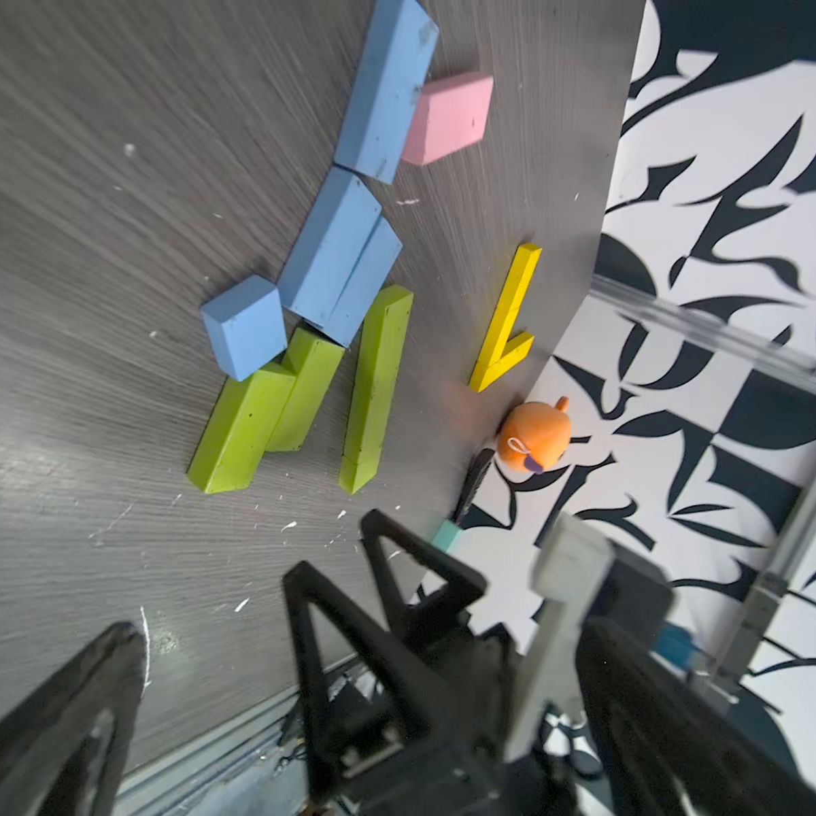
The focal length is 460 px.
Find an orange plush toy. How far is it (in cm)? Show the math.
Position in the image: (538, 426)
Opposite edges: (529, 403), (539, 472)
Span in pixels = √((539 - 529)² + (472 - 403)²) = 70 px
Real span ≈ 10.7 cm
Depth = focal length · real span / span in pixels = 460 · 10.7 / 70 = 70.3 cm
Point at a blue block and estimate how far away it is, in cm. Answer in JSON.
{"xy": [402, 29], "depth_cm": 17.3}
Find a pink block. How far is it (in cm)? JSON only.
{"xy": [447, 128], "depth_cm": 22.7}
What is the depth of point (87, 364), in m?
0.15
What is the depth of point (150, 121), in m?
0.13
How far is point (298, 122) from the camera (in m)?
0.17
